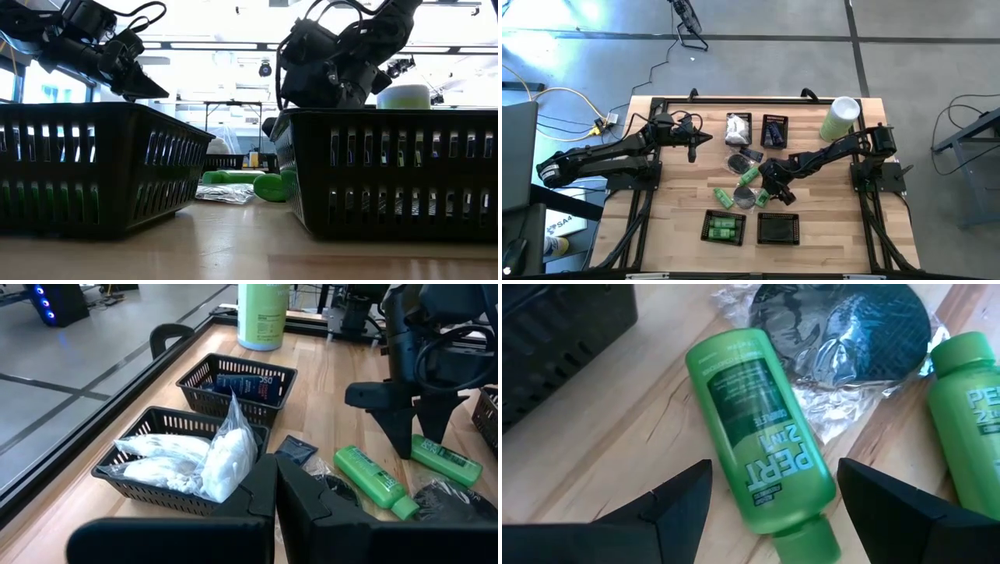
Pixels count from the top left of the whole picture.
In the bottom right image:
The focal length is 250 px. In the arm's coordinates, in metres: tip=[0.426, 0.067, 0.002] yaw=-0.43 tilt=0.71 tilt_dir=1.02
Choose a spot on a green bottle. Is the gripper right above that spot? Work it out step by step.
Green bottle: pixel (759, 467)
Going straight down, the gripper lands at: (780, 466)
Gap right in the image ~ -0.011 m
Gap up in the image ~ -0.004 m
Image right, in the arm's axes = (cos(yaw), sin(yaw)) = (cos(-0.43), sin(-0.43)) = (0.909, -0.417)
Image up, in the arm's axes = (-sin(yaw), cos(yaw)) = (0.417, 0.909)
Move = gap right * image right + gap up * image up = -0.011 * (0.909, -0.417) + (-0.004) * (0.417, 0.909) = (-0.012, 0.001) m
Goal = tip + move = (0.426, 0.067) + (-0.012, 0.001) = (0.414, 0.068) m
Distance to move = sqrt((-0.012)**2 + 0.001**2) = 0.012 m
Lined up (within 0.02 m)? 0.012 < 0.02, so yes
